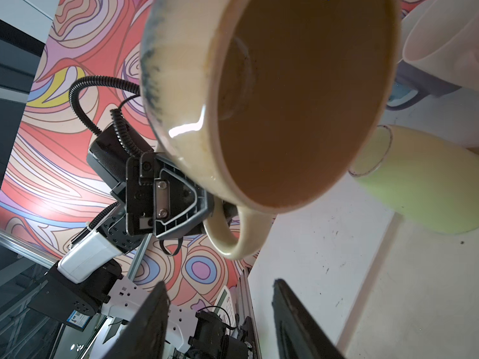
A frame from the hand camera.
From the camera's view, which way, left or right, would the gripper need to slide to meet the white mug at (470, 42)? right
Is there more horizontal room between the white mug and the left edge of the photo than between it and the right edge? yes
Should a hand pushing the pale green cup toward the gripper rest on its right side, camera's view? yes
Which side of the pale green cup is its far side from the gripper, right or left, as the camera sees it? right
